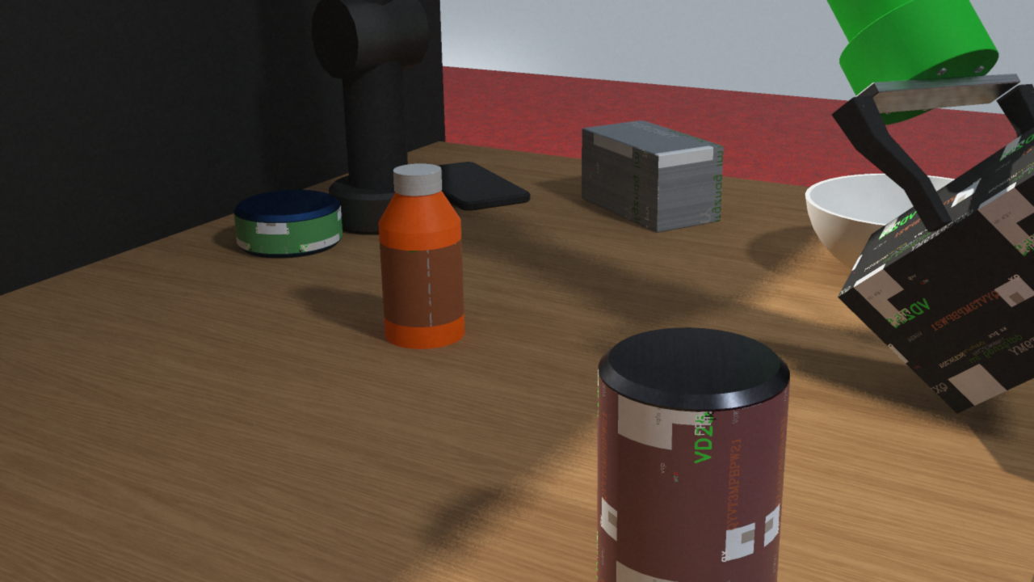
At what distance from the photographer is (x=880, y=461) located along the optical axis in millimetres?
616

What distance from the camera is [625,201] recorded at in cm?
102.6

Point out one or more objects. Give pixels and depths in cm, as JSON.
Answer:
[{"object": "bottle", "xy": [421, 262], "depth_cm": 74.7}, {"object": "phone", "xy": [478, 187], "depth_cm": 110.5}]

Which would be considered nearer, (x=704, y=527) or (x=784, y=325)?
(x=704, y=527)

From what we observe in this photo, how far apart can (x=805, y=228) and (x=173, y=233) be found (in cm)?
52.9

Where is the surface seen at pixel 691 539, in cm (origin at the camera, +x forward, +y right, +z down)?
(45.2, 6.6, 9.4)

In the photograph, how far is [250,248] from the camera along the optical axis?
948 millimetres

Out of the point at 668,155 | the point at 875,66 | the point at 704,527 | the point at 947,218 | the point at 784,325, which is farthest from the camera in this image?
the point at 668,155

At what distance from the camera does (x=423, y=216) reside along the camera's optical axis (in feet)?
2.439

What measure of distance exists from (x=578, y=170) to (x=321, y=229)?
33.2 cm

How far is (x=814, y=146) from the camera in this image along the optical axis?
4.595 meters

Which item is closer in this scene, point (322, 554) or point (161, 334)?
point (322, 554)

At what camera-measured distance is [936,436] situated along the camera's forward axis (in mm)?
641

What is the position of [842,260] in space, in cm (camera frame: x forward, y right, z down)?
(86.7, 23.5, -2.2)

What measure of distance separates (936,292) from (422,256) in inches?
11.97

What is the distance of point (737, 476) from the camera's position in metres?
0.446

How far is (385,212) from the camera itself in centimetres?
75.8

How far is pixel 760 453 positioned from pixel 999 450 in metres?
0.240
